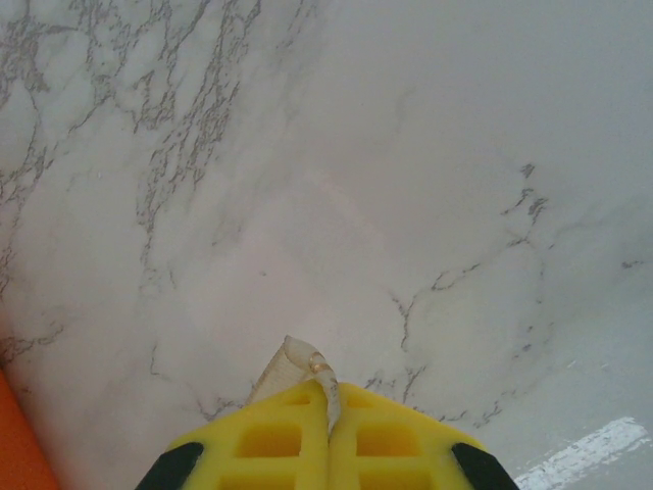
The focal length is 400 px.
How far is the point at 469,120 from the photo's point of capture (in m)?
0.11

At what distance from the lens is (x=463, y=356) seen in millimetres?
123

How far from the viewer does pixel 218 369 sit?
0.15m

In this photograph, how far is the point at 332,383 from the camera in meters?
0.09

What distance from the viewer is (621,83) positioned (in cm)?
10.0

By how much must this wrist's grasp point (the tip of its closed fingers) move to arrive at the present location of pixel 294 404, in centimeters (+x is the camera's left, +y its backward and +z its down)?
(0.7, 1.4, -0.5)

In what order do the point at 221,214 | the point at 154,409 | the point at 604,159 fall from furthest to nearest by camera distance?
1. the point at 154,409
2. the point at 221,214
3. the point at 604,159

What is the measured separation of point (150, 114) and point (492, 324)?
0.14m

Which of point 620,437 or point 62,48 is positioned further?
point 62,48

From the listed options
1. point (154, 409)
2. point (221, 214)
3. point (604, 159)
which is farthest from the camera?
point (154, 409)

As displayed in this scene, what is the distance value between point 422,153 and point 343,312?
2.24 inches

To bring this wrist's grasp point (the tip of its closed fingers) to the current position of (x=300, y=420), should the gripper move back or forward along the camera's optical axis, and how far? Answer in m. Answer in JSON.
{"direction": "back", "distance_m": 0.021}

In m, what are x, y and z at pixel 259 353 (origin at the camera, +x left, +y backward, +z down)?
(0.024, -0.148, 0.039)

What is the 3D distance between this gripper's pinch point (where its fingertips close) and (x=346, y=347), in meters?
0.04

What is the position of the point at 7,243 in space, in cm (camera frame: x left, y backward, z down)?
(14.7, -18.3, -0.2)

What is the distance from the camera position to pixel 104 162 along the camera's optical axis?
0.518 feet

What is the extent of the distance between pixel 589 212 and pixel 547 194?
0.01 metres

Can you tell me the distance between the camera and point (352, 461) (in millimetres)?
60

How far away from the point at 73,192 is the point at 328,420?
15.1cm

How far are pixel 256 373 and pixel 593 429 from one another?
109 mm

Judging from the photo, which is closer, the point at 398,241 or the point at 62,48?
the point at 398,241

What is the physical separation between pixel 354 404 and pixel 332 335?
0.06m

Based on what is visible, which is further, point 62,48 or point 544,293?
point 62,48

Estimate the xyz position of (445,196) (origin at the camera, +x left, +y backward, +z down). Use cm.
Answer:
(-3.5, -11.8, -1.5)

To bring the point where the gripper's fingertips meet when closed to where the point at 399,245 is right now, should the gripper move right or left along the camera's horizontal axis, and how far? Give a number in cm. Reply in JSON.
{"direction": "right", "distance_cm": 2.2}

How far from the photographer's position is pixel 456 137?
11.5cm

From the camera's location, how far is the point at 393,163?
0.12m
